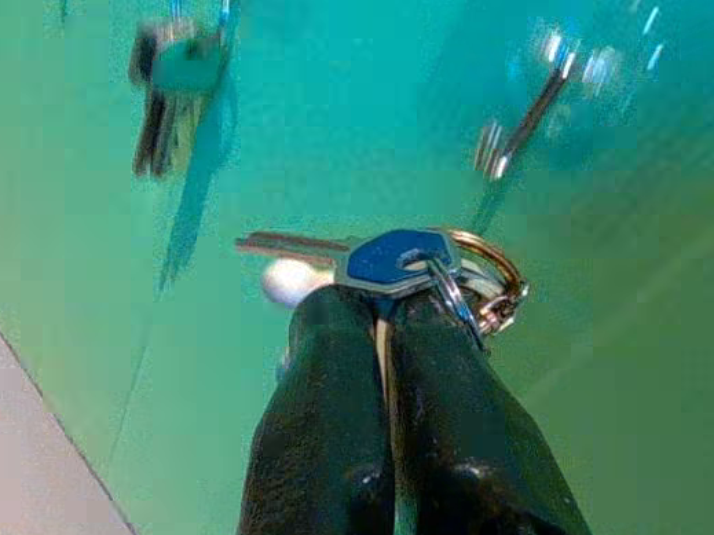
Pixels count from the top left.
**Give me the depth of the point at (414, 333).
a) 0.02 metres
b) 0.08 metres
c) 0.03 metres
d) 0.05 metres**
b

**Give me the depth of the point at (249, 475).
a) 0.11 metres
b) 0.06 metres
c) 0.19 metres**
b

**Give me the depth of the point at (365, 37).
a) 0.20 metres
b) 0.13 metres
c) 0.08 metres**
b

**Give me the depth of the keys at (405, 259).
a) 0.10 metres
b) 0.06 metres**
a

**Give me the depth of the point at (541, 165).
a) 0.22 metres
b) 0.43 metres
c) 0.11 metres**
c

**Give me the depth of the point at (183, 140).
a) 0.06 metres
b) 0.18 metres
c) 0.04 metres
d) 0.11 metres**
b

